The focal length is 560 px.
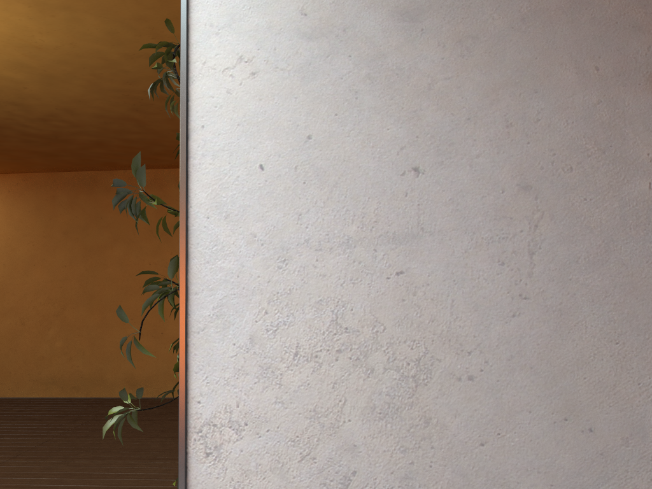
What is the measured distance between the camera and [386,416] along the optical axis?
1.51 meters

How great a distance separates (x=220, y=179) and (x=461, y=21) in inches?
31.7

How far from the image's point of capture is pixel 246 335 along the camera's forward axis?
155 cm

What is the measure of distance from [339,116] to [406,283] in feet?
1.63

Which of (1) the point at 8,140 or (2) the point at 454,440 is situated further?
(1) the point at 8,140

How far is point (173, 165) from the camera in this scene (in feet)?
24.0

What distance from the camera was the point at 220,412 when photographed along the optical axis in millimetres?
1545

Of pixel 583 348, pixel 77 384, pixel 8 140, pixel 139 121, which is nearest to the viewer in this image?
pixel 583 348

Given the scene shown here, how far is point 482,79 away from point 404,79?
0.21 m

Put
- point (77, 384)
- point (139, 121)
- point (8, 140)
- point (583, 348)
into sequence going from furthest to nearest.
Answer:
point (77, 384) > point (8, 140) > point (139, 121) > point (583, 348)

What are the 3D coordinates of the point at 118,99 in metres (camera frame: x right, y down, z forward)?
(-1.74, -1.22, 4.73)

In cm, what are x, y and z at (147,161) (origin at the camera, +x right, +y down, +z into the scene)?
(-224, -104, 707)

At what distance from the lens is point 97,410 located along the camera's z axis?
654 centimetres

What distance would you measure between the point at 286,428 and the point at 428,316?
492 mm

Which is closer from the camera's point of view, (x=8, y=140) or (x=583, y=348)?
(x=583, y=348)

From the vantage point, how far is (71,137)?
592 centimetres

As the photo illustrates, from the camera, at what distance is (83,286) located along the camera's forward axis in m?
7.50

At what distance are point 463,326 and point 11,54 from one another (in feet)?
12.1

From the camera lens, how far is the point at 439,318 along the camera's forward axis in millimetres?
1518

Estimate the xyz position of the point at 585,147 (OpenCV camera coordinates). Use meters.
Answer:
(0.70, -0.26, 1.52)

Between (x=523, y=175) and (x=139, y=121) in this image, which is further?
(x=139, y=121)

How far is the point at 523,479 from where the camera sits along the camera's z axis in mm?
1473

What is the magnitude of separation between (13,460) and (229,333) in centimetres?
416
